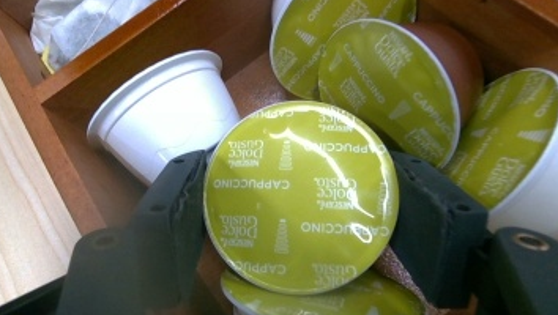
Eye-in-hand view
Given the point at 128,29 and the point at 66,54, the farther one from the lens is the point at 66,54.
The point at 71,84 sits 10.2 centimetres from the camera.
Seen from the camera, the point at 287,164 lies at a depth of 8.1 centimetres.
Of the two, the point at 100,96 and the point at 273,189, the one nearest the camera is the point at 273,189.
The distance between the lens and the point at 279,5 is 12.0 centimetres.
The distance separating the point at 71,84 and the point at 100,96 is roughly 1.0 centimetres.
